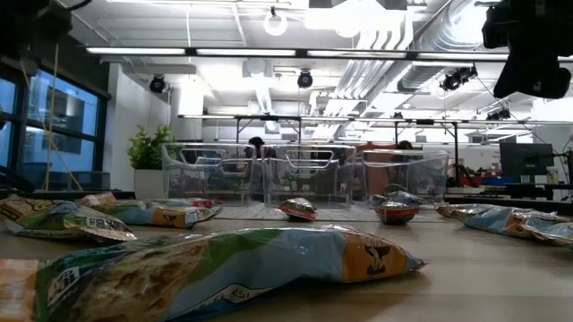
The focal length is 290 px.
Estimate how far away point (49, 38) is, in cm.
43.6
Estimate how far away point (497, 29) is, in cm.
41.3
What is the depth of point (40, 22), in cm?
41.9
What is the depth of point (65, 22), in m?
0.43
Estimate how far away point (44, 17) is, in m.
0.42
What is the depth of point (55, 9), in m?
0.41
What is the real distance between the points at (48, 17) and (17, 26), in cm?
9.9
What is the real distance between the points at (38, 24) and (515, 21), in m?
0.66
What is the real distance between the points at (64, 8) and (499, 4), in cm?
61.8
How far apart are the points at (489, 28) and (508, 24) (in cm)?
2.2
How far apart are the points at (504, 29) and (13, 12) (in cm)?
62.5
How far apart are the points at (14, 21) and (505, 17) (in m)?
0.62
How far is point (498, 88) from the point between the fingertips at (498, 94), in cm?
0.7
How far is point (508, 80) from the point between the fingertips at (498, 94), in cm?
2.0
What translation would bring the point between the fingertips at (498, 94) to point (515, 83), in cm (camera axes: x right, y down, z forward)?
1.1, -1.0, -1.4
